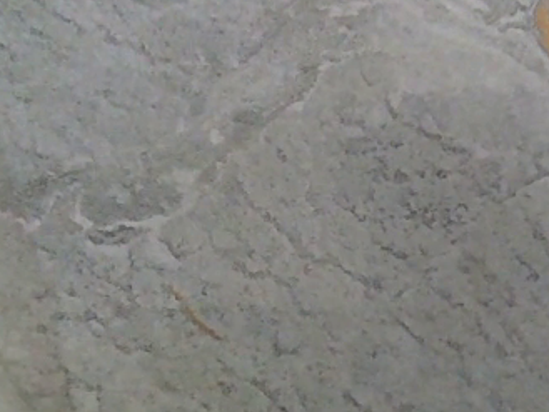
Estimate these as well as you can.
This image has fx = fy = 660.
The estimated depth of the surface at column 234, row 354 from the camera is 0.10 m.
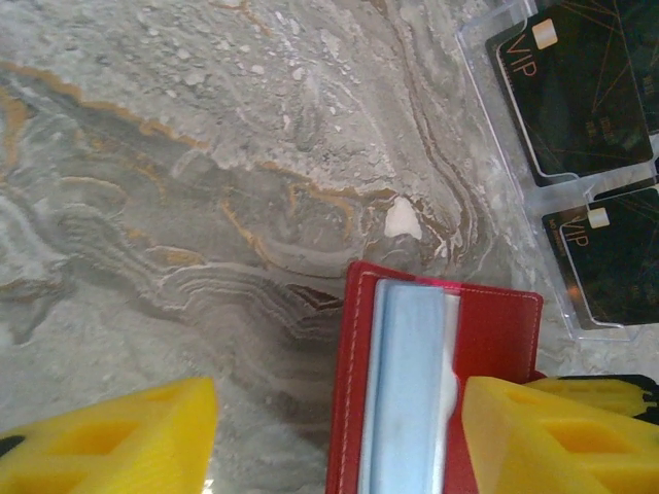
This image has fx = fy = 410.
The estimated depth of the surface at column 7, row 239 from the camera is 0.10 m.
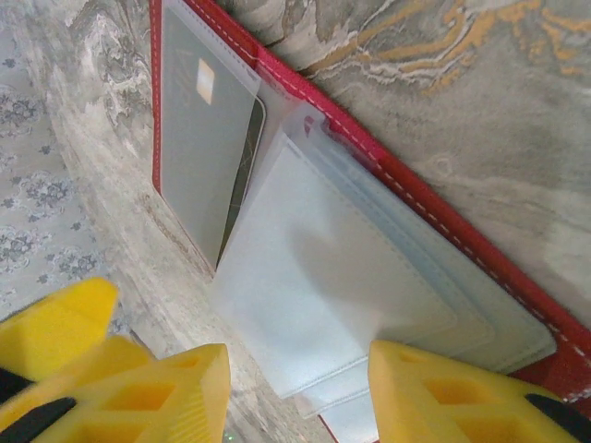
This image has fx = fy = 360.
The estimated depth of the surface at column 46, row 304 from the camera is 0.17 m.
